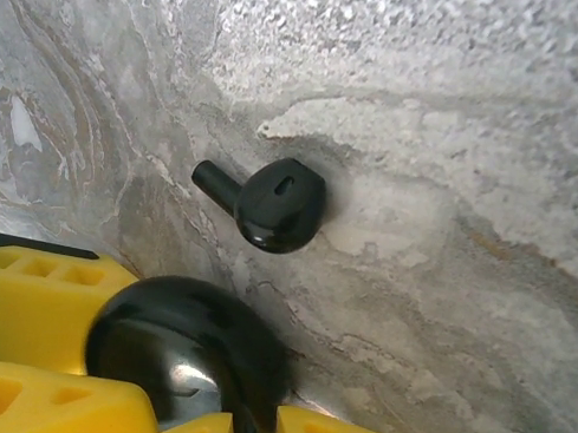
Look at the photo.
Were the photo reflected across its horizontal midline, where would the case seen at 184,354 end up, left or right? left
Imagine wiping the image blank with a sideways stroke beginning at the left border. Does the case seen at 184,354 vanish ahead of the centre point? yes
